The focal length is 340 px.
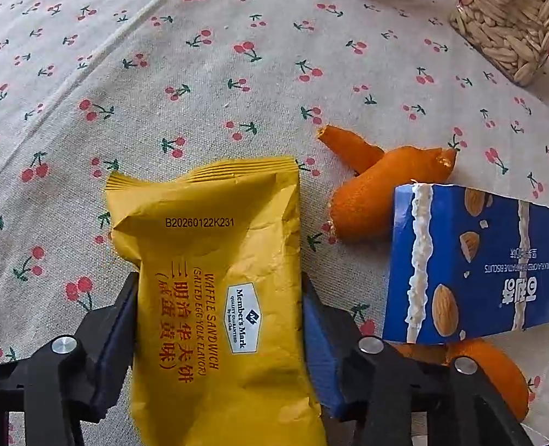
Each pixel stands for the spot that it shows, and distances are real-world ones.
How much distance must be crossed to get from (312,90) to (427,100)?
0.07 metres

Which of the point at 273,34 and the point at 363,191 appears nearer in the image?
the point at 363,191

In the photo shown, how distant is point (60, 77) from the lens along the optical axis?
14.7 centimetres

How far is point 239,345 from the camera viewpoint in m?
0.10

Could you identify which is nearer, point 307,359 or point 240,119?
point 307,359

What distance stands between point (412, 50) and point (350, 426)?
214mm

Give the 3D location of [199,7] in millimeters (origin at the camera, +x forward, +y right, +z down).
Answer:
(180, -44, -138)

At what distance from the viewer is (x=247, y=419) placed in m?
0.09

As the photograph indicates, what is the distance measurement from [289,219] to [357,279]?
42mm

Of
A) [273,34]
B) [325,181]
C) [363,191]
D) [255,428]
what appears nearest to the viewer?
[255,428]

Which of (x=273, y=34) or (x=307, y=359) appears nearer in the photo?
(x=307, y=359)

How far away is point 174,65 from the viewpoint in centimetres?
16.2

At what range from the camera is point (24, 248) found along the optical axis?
115 millimetres

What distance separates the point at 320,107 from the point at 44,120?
14.2cm

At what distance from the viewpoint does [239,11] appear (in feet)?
0.60

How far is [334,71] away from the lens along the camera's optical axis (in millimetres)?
172

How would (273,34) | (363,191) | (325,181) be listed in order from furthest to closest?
(273,34)
(325,181)
(363,191)

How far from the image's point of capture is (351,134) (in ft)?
0.46

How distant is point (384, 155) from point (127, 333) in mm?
119

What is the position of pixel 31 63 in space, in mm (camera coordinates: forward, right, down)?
(151, -147, -99)

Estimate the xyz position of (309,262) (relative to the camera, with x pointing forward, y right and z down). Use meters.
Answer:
(0.132, 0.014, 0.016)

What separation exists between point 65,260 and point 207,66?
121 millimetres

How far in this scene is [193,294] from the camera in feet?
0.34
